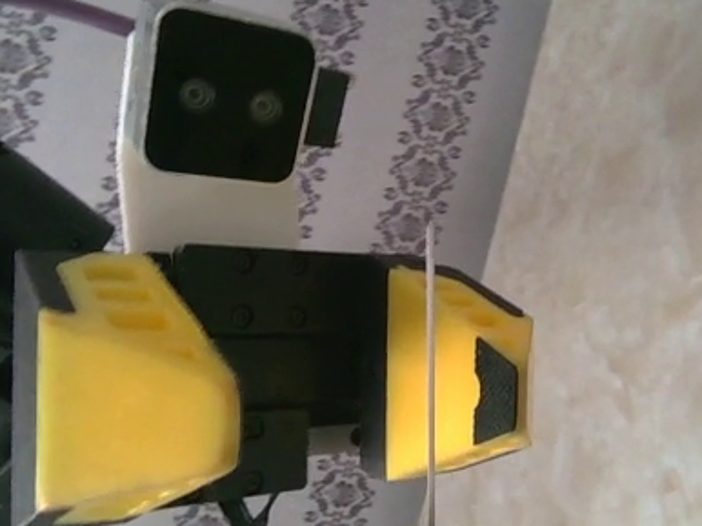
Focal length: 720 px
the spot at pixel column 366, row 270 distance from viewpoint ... 209 mm
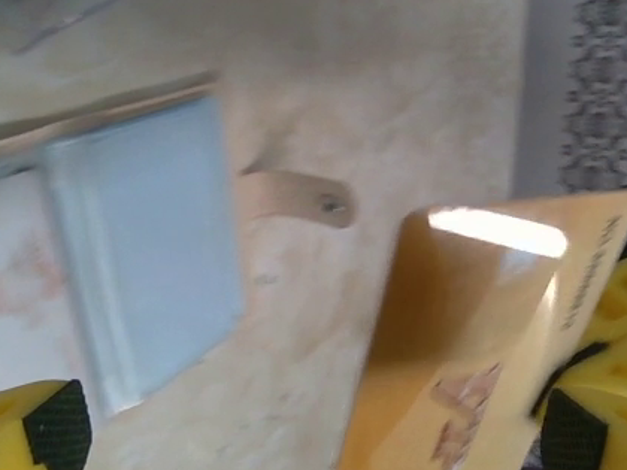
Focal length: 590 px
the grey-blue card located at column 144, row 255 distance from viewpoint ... 196 mm
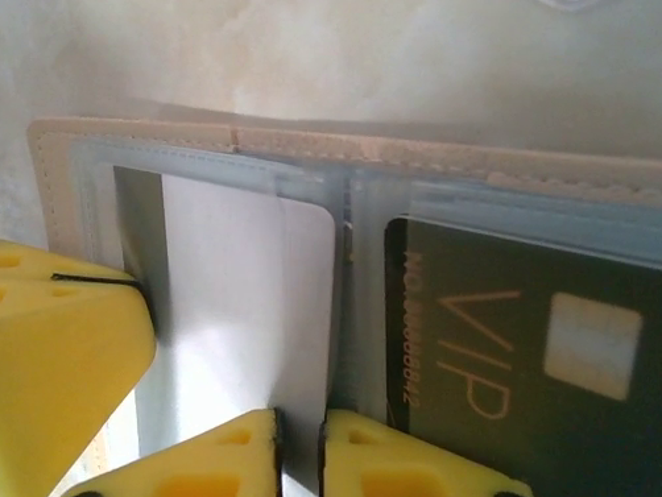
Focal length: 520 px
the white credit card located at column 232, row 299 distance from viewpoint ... 96 mm
